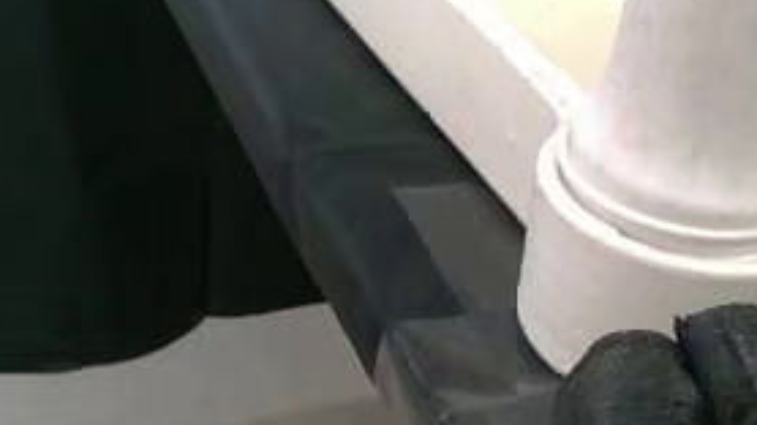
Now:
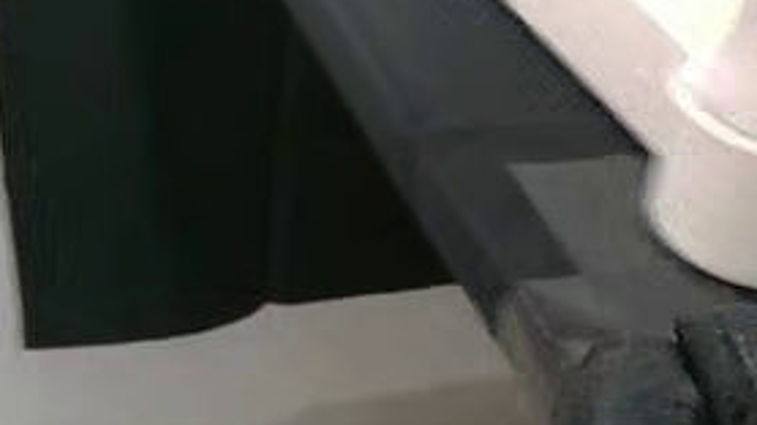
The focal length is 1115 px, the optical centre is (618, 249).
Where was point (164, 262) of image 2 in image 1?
[94, 274]
